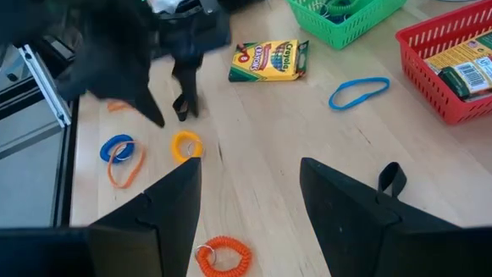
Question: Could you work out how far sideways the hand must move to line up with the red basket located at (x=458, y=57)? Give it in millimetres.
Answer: Looks like 241mm right.

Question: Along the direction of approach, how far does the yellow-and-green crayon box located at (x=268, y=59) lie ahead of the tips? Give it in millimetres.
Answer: 319mm ahead.

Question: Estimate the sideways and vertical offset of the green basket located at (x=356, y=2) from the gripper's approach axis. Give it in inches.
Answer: The gripper should go 7.1in right and 3.2in up.

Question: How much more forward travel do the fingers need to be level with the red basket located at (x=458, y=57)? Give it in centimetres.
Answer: Estimated 20.9cm.

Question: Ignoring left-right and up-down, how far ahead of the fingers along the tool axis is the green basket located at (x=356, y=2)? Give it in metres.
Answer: Estimated 0.350m.

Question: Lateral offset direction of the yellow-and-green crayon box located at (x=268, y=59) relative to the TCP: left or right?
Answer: Easy: right.

